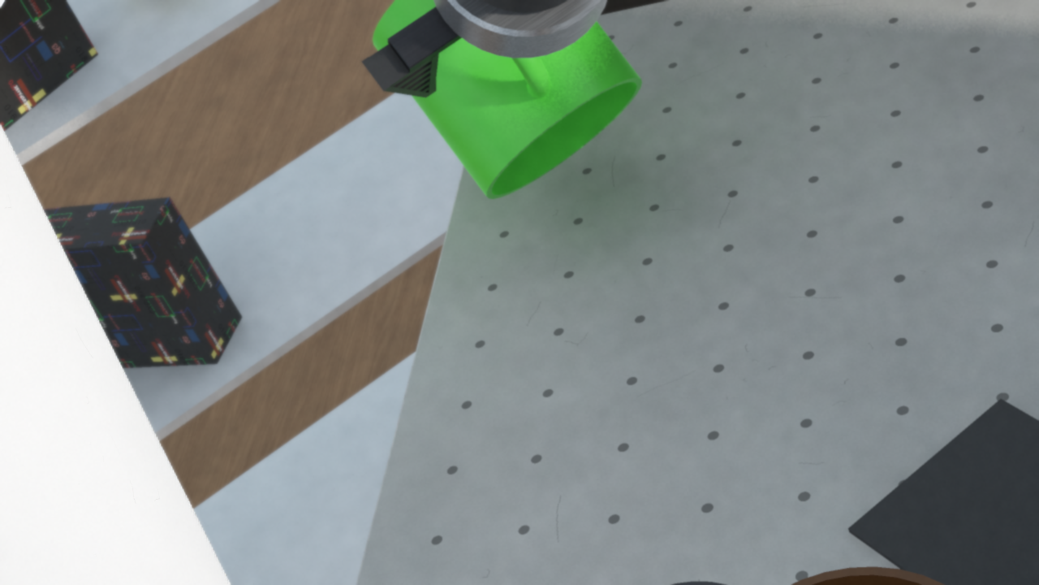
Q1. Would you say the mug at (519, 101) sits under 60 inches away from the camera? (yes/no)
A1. Yes.

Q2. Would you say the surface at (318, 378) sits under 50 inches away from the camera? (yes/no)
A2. No.

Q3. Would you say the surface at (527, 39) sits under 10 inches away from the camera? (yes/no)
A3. No.

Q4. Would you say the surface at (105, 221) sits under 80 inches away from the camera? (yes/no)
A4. Yes.

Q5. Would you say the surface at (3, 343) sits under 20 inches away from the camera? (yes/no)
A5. Yes.

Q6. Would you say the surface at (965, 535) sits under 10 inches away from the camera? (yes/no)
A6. No.

